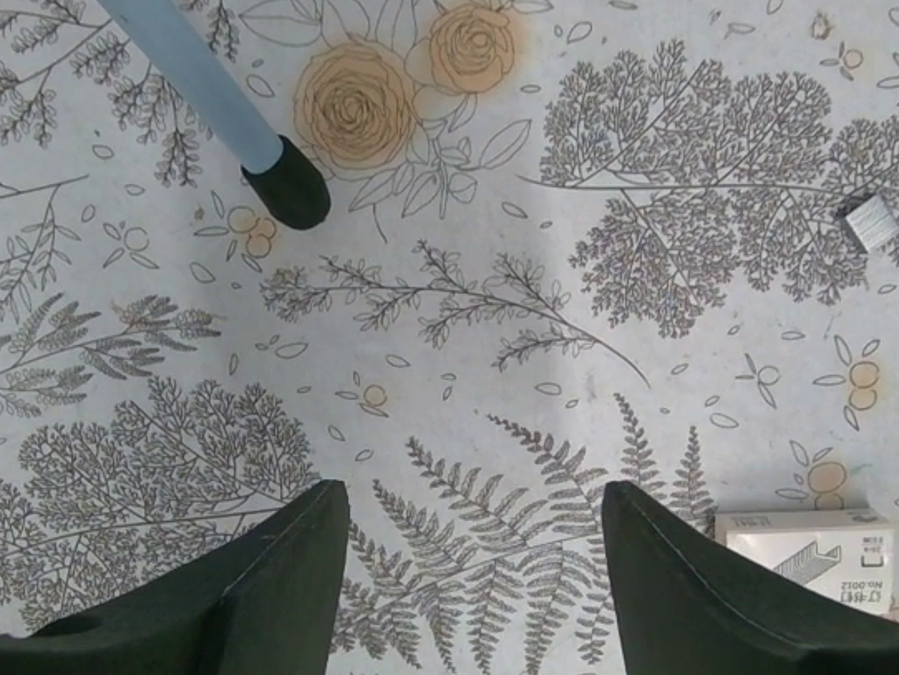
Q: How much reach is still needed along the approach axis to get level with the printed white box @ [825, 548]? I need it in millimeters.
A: 29
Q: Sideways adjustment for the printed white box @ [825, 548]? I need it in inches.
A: right by 4.4
